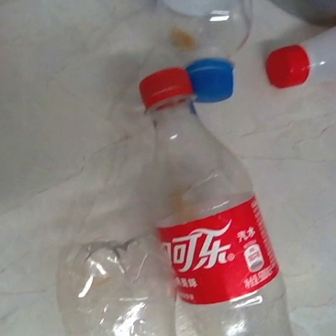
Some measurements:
Operator: What's the distance from my viewpoint to point [18, 107]?
a) 40.8 centimeters
b) 21.0 centimeters
Robot: b
Operator: The Coca-Cola bottle seen at [218, 258] is how far from the camera?
a) 9.5 centimeters
b) 4.6 centimeters
c) 19.5 centimeters
d) 2.2 centimeters
Robot: c
Operator: Depth of point [13, 72] from the viewer?
a) 21.2 centimeters
b) 36.2 centimeters
Robot: a
Operator: Of point [1, 175] and point [285, 281], which is a longer way from the camera?
a) point [1, 175]
b) point [285, 281]
Robot: b
